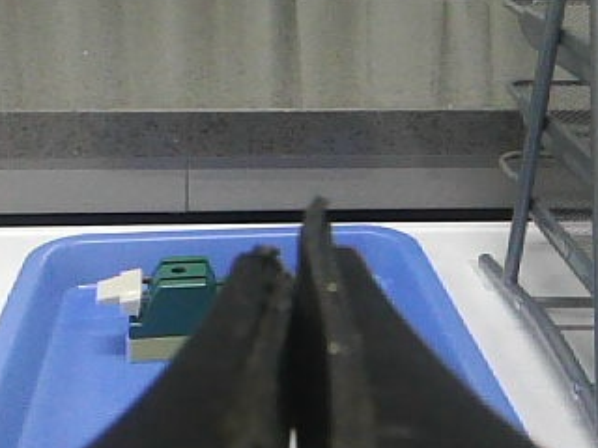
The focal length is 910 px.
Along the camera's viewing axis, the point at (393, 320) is 0.10 metres out.
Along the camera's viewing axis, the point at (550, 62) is 0.53 metres out.
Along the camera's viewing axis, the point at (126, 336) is 0.57 metres out.
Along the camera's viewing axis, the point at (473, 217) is 0.77 metres out.
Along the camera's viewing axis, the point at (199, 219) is 0.76 metres out.
